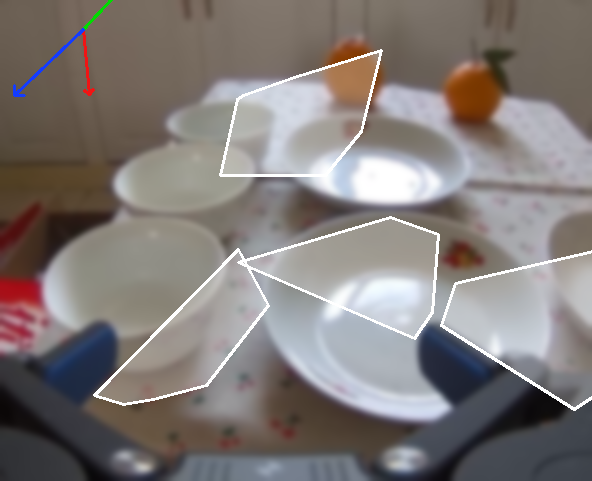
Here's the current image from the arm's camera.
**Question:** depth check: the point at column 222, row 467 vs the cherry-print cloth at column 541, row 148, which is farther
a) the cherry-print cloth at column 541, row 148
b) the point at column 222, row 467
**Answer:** a

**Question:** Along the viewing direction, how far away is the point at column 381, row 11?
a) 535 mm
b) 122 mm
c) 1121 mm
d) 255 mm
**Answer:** c

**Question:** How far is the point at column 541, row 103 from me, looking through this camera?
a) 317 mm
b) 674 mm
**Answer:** b

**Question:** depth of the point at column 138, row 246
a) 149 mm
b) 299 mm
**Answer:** b

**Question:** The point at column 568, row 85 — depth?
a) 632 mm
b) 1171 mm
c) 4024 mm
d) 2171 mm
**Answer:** b

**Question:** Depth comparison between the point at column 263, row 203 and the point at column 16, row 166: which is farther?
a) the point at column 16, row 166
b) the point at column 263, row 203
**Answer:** a

